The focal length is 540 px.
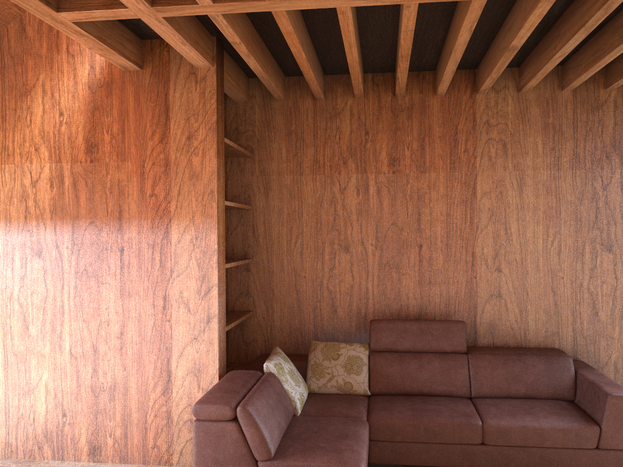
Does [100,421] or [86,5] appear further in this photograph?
[100,421]

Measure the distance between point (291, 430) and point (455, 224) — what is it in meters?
1.81

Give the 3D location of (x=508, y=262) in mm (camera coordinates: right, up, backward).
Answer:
(1291, -181, -3703)

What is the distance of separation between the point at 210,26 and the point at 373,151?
1.42 meters

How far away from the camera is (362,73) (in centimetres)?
352

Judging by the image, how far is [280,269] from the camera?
3.89 metres

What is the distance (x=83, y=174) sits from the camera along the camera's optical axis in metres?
3.16

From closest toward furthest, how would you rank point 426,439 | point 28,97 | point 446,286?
1. point 426,439
2. point 28,97
3. point 446,286

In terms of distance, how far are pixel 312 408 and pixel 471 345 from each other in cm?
126

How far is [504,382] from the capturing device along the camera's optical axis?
3357mm

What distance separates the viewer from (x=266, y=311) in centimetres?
390

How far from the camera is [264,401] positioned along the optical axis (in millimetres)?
2678

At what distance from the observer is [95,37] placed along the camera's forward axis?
2608 mm

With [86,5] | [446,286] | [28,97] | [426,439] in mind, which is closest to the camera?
[86,5]

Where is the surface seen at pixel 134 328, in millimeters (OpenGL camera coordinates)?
(-1083, -536, -3136)

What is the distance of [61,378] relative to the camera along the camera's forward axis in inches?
126

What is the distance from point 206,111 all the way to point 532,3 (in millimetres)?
1756

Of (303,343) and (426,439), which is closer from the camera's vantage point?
(426,439)

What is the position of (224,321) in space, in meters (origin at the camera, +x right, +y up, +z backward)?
(-0.57, -0.50, -3.20)

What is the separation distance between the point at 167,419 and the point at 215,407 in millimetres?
780

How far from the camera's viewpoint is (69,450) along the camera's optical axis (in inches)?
126

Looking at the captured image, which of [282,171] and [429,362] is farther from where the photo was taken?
[282,171]

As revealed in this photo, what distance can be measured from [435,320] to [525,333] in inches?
25.8
